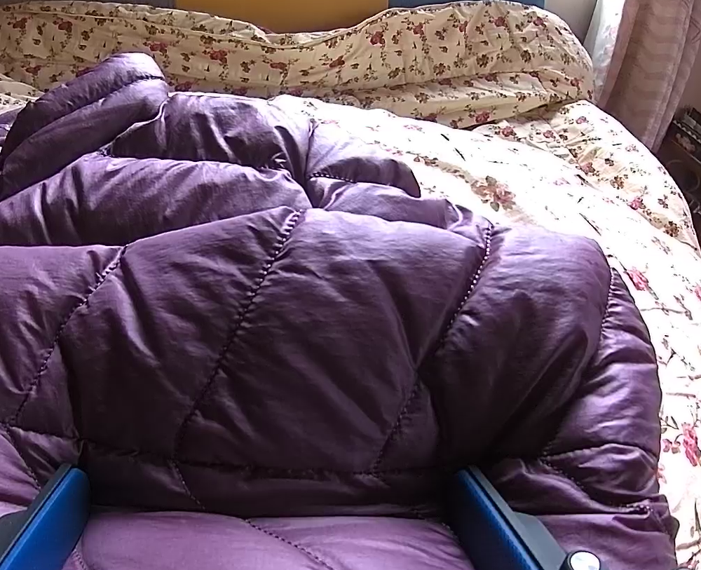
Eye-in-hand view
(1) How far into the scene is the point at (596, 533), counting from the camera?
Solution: 7.8 centimeters
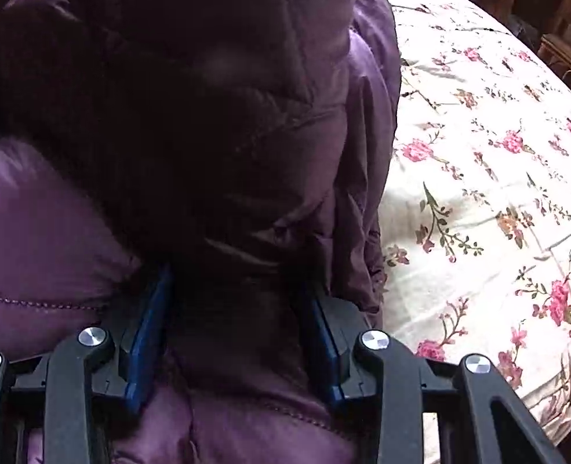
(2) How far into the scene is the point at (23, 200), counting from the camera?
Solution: 7.5 centimeters
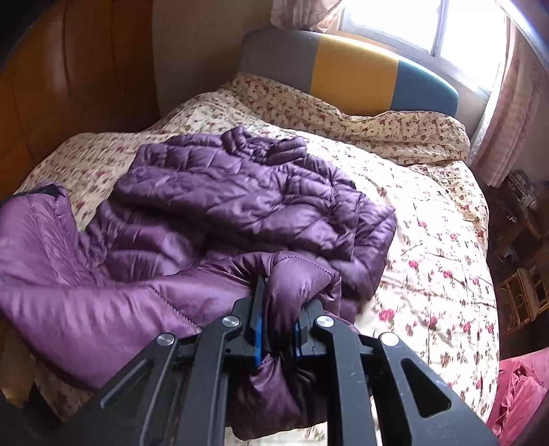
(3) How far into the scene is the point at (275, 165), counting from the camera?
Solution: 38.2 centimeters
